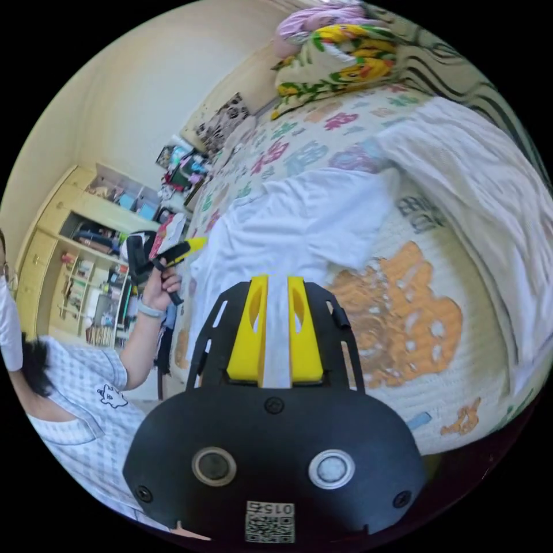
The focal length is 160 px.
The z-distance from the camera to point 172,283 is 334mm.
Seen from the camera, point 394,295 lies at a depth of 155mm.
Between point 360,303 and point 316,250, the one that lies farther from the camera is point 316,250.
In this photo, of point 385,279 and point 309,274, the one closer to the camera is point 385,279.
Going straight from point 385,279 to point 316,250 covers 114mm.
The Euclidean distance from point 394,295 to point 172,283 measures 416mm.
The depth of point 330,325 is 78mm.
